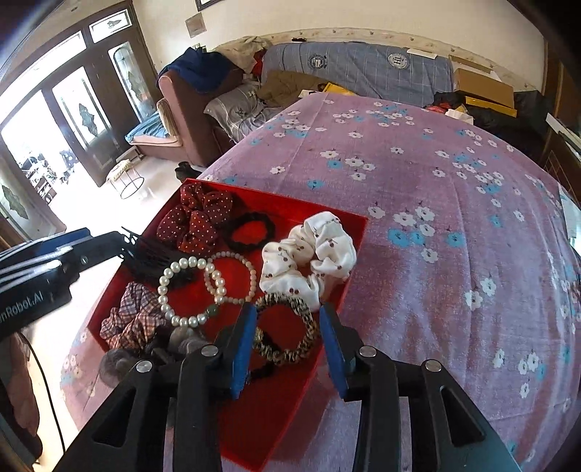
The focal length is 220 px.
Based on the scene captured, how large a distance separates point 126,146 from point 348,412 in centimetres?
366.8

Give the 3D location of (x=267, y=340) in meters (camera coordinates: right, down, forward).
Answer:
(-0.016, 0.073, 0.172)

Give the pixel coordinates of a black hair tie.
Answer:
(249, 227)

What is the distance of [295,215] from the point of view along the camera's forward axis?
0.23 m

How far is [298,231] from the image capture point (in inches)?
8.30

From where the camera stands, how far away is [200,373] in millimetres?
63

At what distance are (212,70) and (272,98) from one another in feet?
1.67

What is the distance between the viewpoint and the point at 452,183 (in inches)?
9.97

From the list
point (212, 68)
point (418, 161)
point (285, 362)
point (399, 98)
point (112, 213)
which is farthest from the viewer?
point (112, 213)

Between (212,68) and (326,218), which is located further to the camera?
(212,68)

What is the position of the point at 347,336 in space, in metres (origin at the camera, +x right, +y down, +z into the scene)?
(0.026, 0.037, 0.088)

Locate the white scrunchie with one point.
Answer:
(309, 254)

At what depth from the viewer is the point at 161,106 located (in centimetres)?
123.3

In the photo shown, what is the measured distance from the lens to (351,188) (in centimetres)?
27.0

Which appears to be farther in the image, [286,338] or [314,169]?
[314,169]

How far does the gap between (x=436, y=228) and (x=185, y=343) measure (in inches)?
11.09

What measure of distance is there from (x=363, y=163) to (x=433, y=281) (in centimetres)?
19.6

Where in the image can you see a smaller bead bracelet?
(232, 276)

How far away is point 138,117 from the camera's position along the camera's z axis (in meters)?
2.31

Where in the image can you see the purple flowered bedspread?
[436,203]

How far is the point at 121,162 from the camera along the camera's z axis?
171.1cm
